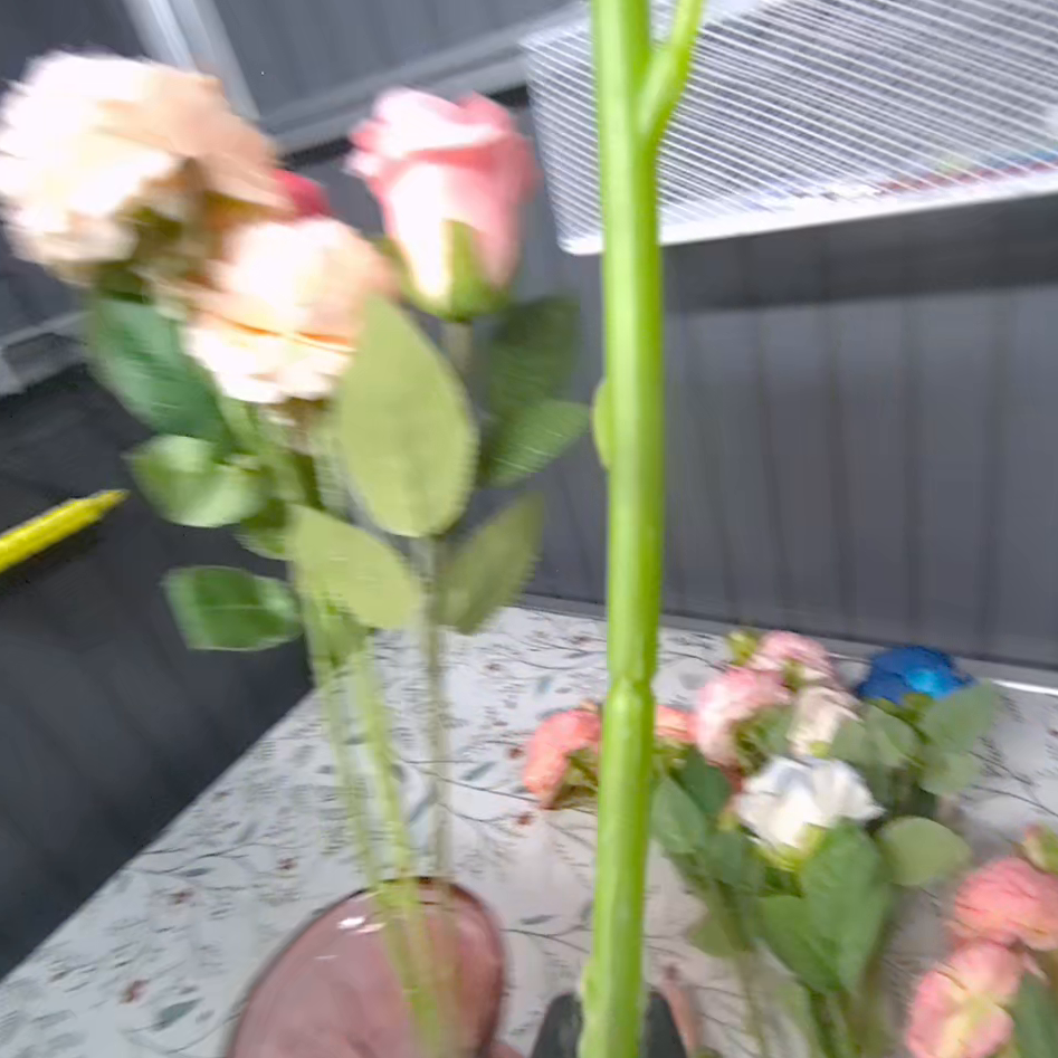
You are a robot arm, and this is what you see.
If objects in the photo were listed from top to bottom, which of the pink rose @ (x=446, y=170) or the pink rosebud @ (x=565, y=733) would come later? the pink rosebud
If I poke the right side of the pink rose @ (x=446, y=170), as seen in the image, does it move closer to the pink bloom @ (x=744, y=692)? no
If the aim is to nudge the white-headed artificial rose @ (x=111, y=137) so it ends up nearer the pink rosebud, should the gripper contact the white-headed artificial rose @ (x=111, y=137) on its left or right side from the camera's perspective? left
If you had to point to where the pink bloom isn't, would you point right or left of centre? left
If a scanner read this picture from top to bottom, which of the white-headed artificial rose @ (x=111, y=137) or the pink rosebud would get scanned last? the pink rosebud
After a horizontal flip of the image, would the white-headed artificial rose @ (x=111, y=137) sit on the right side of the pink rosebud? yes
